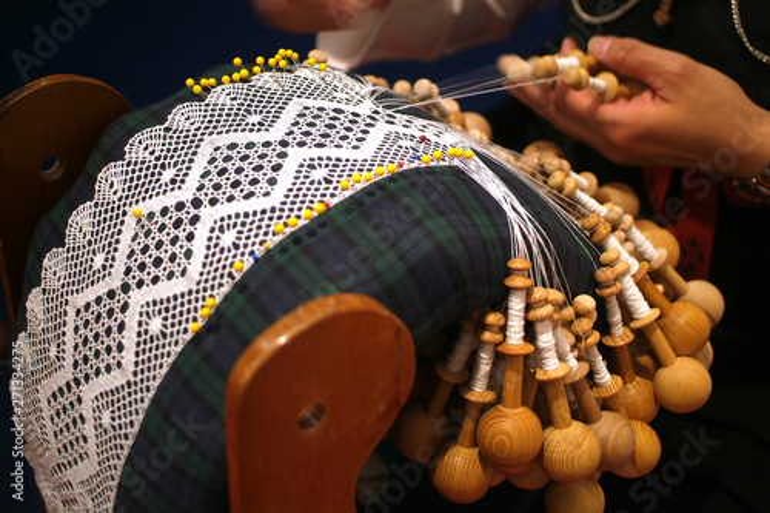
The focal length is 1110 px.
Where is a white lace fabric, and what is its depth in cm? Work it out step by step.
Location: (187, 251)
Edges: (20, 427), (353, 80)
Apparent size = sqrt((353 - 20)**2 + (427 - 80)**2) = 481 px
Physical size ~ 25.6 cm
Depth = focal length * physical size / apparent size = 1110 * 25.6 / 481 = 59.1 cm
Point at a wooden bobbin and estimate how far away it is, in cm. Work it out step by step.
Location: (512, 413)
Edges: (508, 472), (519, 259)
Apparent size = sqrt((519 - 508)**2 + (472 - 259)**2) = 213 px
Physical size ~ 10.9 cm
Depth = focal length * physical size / apparent size = 1110 * 10.9 / 213 = 56.8 cm
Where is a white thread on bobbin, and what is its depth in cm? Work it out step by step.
Location: (516, 316)
Edges: (513, 342), (518, 290)
Apparent size = sqrt((518 - 513)**2 + (342 - 290)**2) = 52 px
Physical size ~ 2.7 cm
Depth = focal length * physical size / apparent size = 1110 * 2.7 / 52 = 57.6 cm
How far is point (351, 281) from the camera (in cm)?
53.4
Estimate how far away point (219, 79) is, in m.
0.669
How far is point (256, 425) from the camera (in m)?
0.469
